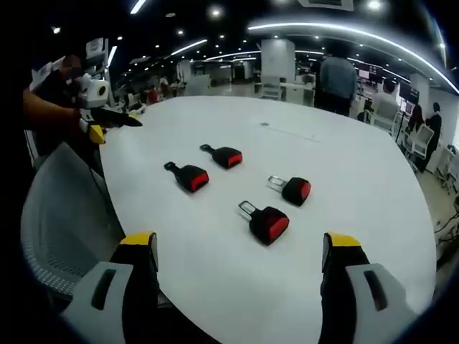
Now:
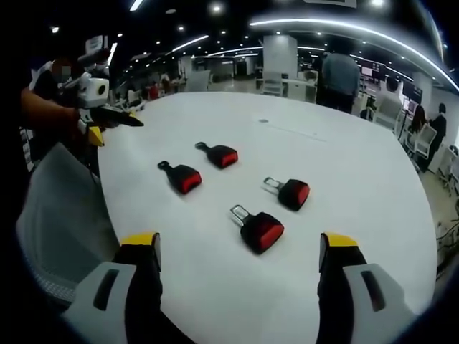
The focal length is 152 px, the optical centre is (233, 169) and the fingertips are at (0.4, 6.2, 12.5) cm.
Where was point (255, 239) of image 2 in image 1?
[263, 231]
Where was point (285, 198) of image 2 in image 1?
[288, 195]
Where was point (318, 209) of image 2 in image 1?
[319, 205]
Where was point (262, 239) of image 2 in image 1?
[270, 230]
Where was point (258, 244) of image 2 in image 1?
[266, 235]
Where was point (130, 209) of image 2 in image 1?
[138, 207]
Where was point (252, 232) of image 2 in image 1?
[259, 225]
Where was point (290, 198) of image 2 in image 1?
[293, 194]
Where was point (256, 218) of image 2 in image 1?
[263, 212]
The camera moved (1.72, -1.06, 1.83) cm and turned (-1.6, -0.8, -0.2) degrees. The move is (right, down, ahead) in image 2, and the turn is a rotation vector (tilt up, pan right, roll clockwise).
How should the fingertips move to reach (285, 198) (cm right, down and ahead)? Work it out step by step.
Match in image 1: (288, 195)
Lens distortion: small
Without the rotation = (288, 195) rotated by (1.6, 0.8, 0.2) degrees = (290, 191)
Parallax in y = 191 - 198 = -7 px, too small to triangulate
Estimated depth ≈ 25.0 cm
Right of the camera ≈ 9.0 cm
Down from the camera ≈ 5.1 cm
Offset = (right, down, depth) - fingertips = (9.0, 5.1, 25.0) - (0.4, 6.2, 12.5) = (8.6, -1.1, 12.5) cm
Between the fingers? no
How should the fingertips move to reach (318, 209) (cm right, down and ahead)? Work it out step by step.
Match in image 1: (319, 205)
Lens distortion: too large to triangulate
Estimated depth ≈ 23.7 cm
Right of the camera ≈ 15.3 cm
Down from the camera ≈ 7.2 cm
Offset = (right, down, depth) - fingertips = (15.3, 7.2, 23.7) - (0.4, 6.2, 12.5) = (14.9, 1.0, 11.2) cm
Between the fingers? no
